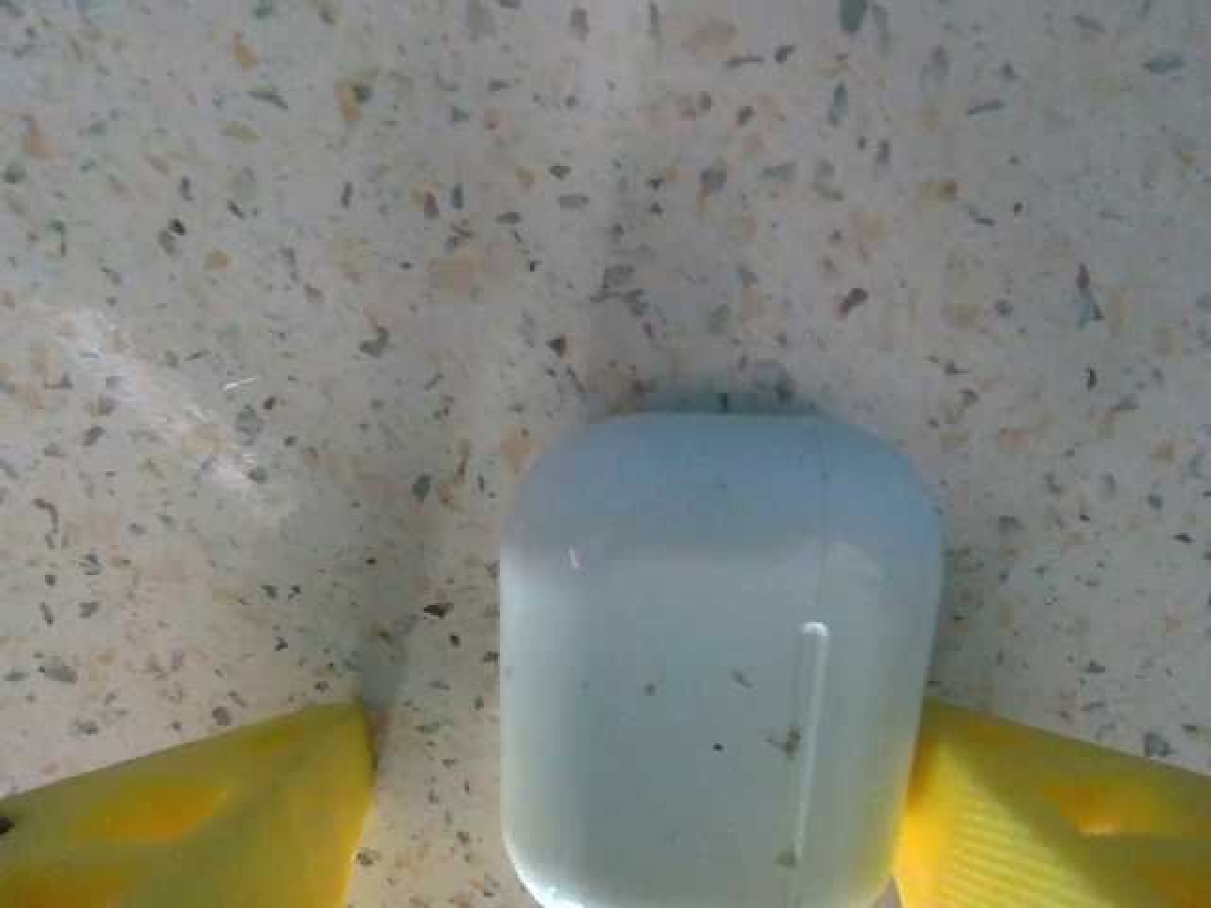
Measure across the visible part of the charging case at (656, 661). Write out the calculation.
True size: about 4.3 cm
Endpoints: (500, 661), (928, 661)
Size in pixels = 928 - 500 = 428 px
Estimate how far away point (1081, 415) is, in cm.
8.5
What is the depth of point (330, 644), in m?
0.091
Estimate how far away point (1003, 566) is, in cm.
8.9
